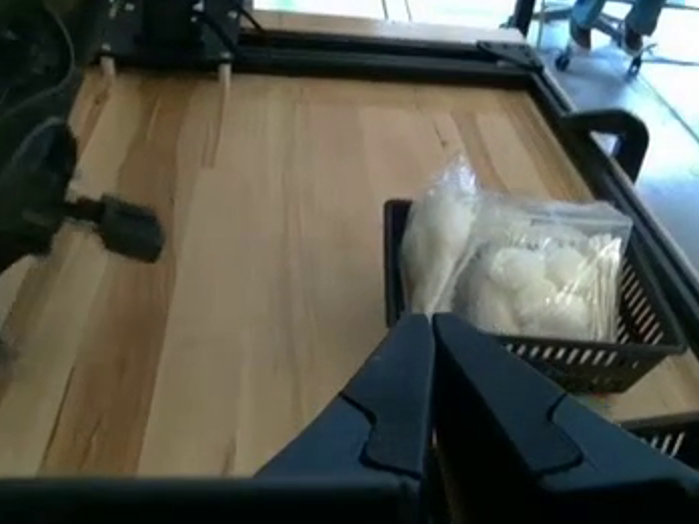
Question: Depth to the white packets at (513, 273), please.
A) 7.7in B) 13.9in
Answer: B

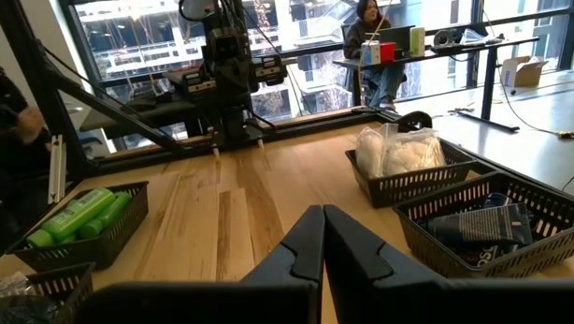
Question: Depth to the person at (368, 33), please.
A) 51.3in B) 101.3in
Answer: B

